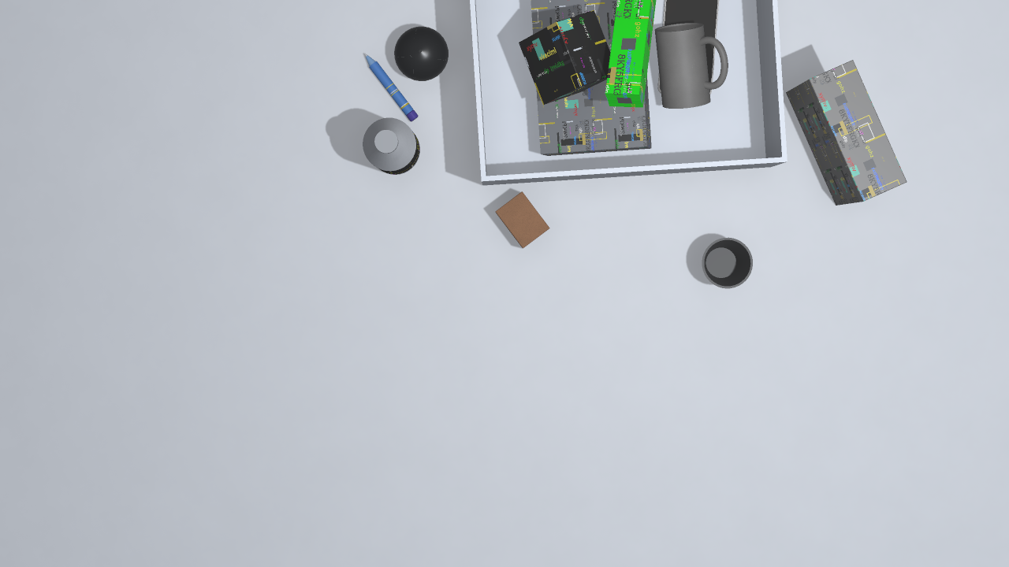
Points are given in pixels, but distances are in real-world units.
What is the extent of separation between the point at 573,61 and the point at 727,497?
65.5 cm

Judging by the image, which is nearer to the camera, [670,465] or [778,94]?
[778,94]

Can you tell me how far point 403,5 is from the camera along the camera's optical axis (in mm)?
2911

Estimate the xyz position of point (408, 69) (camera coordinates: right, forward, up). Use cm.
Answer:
(-13.0, 285.2, 29.0)

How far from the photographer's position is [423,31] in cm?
285.1

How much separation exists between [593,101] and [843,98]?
0.347m

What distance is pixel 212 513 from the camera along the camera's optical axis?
9.584ft

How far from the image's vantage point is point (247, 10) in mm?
2911

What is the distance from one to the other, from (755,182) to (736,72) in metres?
0.154

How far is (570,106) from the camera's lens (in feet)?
9.326

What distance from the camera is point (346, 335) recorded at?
2918 millimetres

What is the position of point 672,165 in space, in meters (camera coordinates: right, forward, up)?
(0.219, 2.744, 0.154)

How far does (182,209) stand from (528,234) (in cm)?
48.4

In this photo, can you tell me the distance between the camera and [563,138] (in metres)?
2.845

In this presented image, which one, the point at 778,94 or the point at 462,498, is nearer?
the point at 778,94

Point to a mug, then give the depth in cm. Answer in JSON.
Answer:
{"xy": [686, 64], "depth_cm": 282.9}

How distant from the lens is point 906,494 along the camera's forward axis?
2921mm
